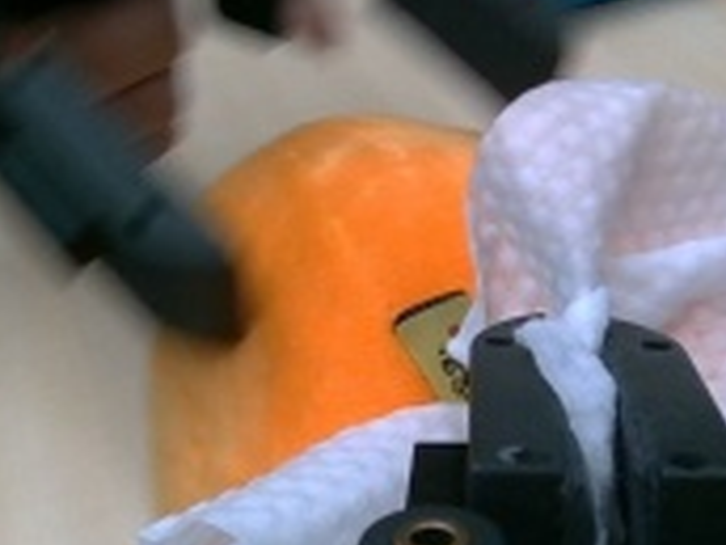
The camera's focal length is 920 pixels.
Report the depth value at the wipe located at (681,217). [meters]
0.122
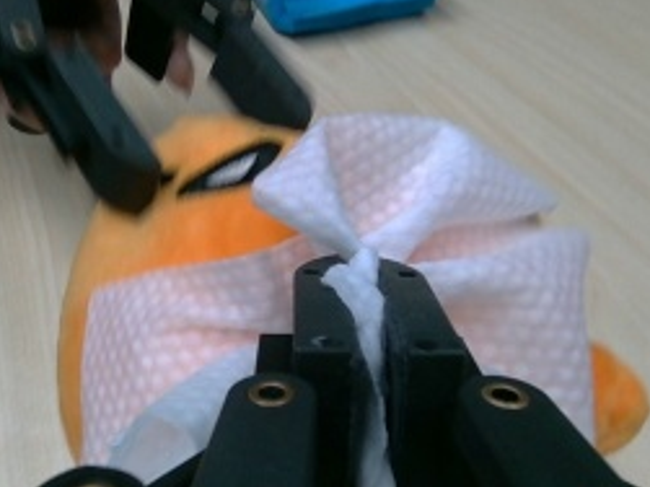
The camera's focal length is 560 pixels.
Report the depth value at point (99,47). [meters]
0.201
